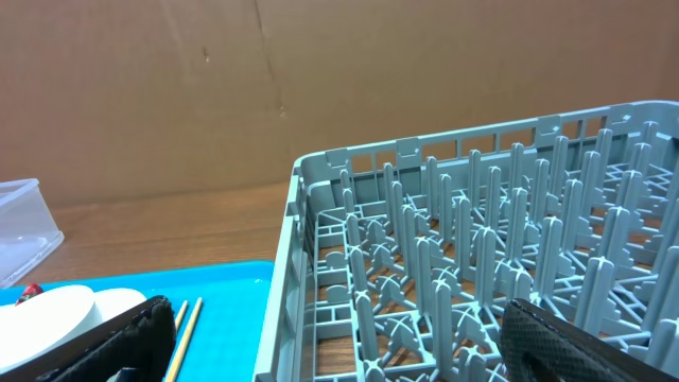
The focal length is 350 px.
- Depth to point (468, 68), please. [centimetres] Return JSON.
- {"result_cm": 54.9}
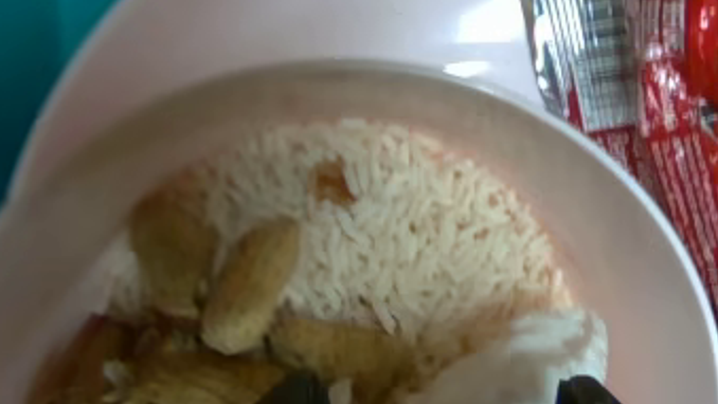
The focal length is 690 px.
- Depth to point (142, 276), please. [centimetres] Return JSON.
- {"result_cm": 12.9}
